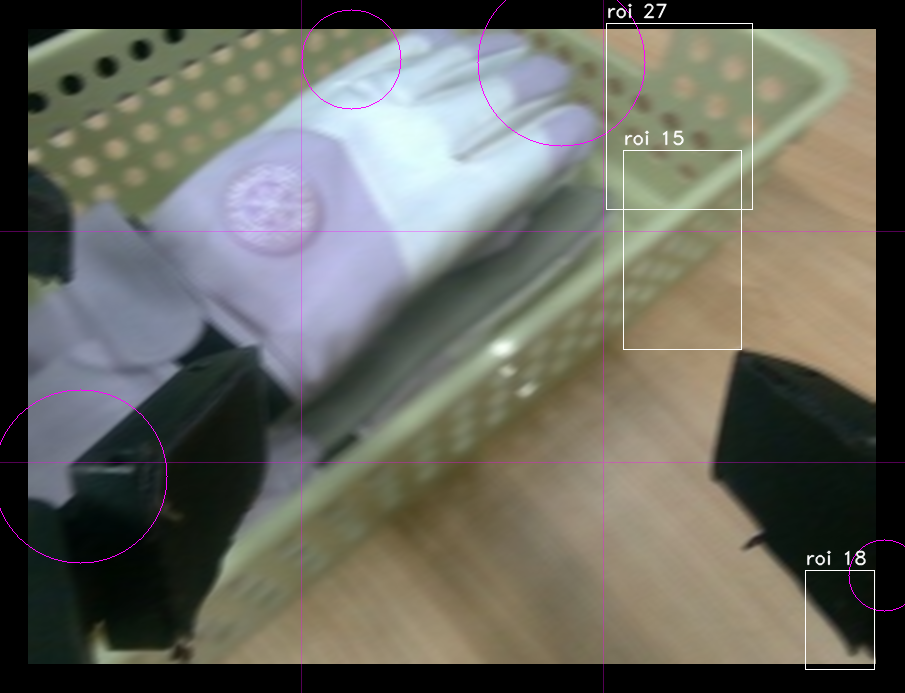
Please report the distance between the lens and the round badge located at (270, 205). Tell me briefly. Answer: The round badge located at (270, 205) sits 18 cm from the camera.
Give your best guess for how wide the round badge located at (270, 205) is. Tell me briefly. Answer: To grasp the round badge located at (270, 205), the gripper must open about 3 cm.
